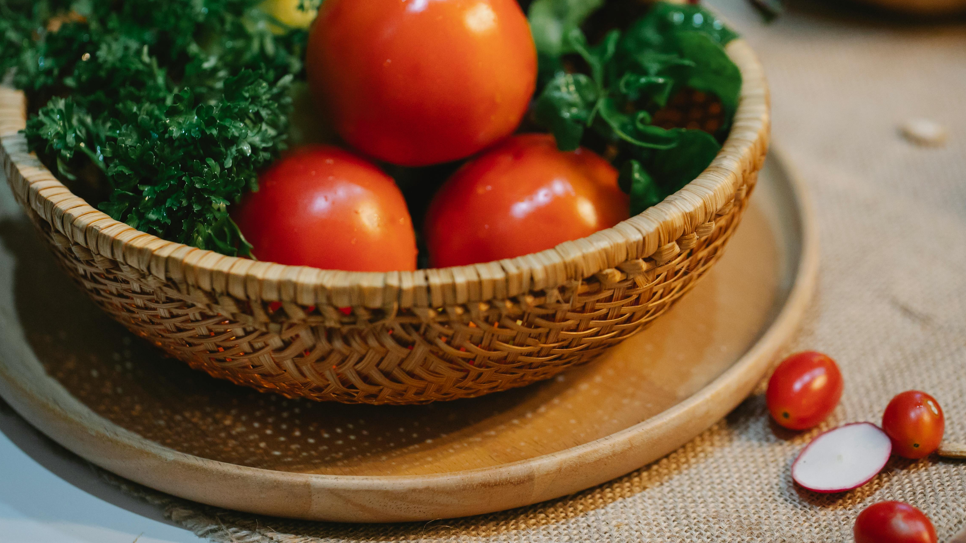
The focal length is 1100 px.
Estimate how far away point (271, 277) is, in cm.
30.7
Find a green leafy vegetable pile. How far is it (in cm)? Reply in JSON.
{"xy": [159, 71], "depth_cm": 38.2}
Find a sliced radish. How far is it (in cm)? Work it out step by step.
Pixel: (842, 458)
Endpoints: (792, 479), (889, 439)
Apparent span = √((889 - 792)² + (479 - 439)²) = 105 px
Real span ≈ 3.3 cm
Distance from the camera = focal length · real span / apparent span = 1100 · 3.3 / 105 = 34.6 cm
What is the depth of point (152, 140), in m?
0.350
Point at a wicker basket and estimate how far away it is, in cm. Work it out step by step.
Pixel: (395, 308)
Endpoints: (95, 297), (716, 259)
Apparent span = √((716 - 95)² + (297 - 259)²) = 622 px
Real span ≈ 18.4 cm
Distance from the camera = focal length · real span / apparent span = 1100 · 18.4 / 622 = 32.5 cm
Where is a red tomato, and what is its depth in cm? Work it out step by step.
Pixel: (421, 57)
Endpoints: (308, 74), (531, 40)
Apparent span = √((531 - 308)² + (74 - 40)²) = 226 px
Real span ≈ 7.5 cm
Distance from the camera = focal length · real span / apparent span = 1100 · 7.5 / 226 = 36.5 cm
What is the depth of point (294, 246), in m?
0.348
